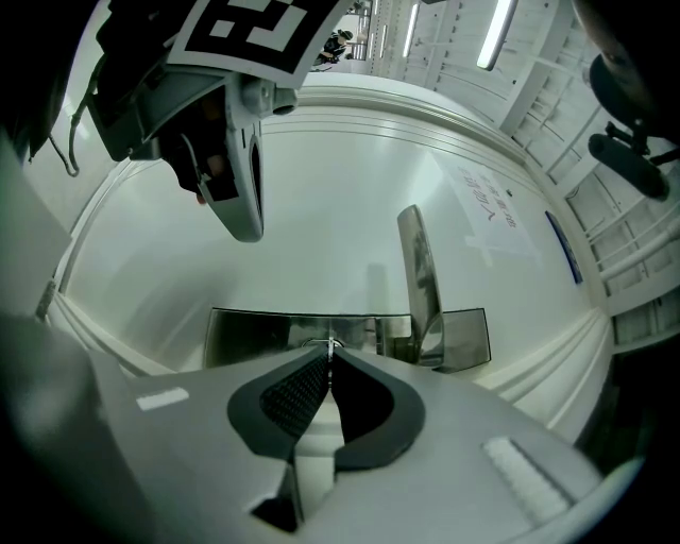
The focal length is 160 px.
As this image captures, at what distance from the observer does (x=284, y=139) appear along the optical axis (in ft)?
1.024

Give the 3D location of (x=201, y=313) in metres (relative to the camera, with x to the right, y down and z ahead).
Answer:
(-0.152, 0.052, 0.143)

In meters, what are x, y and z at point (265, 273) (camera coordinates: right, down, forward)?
(-0.082, 0.006, 0.171)

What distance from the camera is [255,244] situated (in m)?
0.186

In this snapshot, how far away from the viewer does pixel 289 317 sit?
0.477 feet

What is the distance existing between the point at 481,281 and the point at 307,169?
1.090 feet

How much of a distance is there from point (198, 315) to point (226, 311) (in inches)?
1.72

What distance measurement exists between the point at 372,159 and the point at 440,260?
23.7 centimetres

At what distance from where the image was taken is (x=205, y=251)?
0.177 metres

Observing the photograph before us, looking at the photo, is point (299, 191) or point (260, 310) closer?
point (260, 310)

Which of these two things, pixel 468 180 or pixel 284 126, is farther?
pixel 284 126

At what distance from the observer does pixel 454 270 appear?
0.187 metres

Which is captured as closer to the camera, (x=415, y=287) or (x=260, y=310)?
(x=415, y=287)

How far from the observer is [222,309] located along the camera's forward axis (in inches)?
5.75

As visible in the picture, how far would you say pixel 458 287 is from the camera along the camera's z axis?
0.177 metres

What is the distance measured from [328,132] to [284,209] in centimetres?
29.6

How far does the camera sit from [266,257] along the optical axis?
0.179 metres

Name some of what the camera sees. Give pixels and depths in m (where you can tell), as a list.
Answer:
- lever handle (420, 277): 0.109 m
- thin metal key (330, 342)
